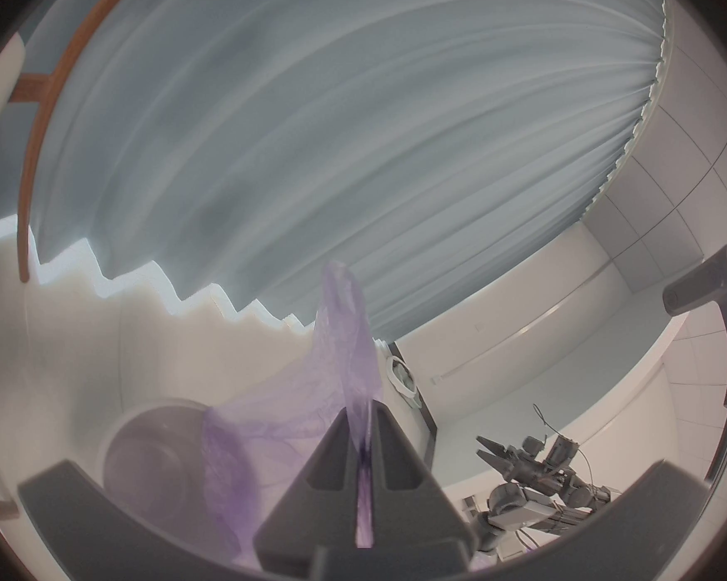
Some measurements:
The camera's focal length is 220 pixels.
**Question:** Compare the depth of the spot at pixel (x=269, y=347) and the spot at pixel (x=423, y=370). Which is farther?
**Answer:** The spot at pixel (x=423, y=370) is the farther one.

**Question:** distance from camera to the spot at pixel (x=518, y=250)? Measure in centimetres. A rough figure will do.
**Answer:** Estimated at 141 centimeters.

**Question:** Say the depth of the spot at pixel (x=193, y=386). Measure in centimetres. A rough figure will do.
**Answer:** About 43 centimeters from the camera.

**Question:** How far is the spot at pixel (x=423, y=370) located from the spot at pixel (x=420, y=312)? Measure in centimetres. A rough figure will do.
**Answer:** Roughly 73 centimeters in a straight line.

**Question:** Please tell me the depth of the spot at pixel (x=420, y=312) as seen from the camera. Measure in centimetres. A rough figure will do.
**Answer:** The camera is 159 centimeters from the spot at pixel (x=420, y=312).

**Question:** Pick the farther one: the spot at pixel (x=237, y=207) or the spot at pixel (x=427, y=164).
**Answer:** The more distant is the spot at pixel (x=427, y=164).

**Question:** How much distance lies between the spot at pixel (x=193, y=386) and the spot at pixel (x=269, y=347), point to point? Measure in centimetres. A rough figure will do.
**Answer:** Somewhere around 36 centimeters.

